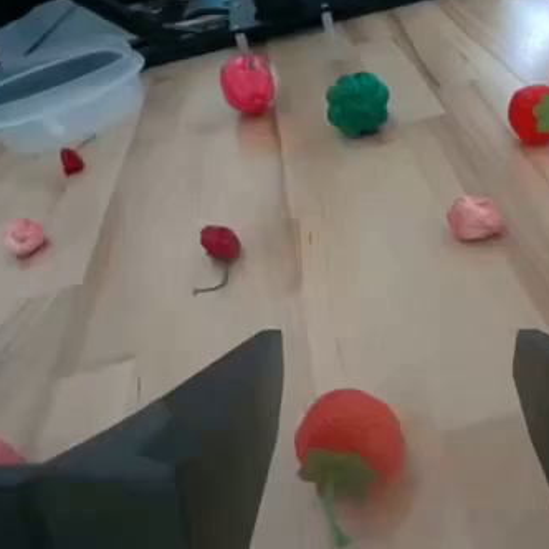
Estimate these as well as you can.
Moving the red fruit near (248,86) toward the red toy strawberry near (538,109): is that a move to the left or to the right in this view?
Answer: right
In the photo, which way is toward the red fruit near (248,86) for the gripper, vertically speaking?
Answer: up
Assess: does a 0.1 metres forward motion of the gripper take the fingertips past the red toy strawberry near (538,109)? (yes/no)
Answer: no
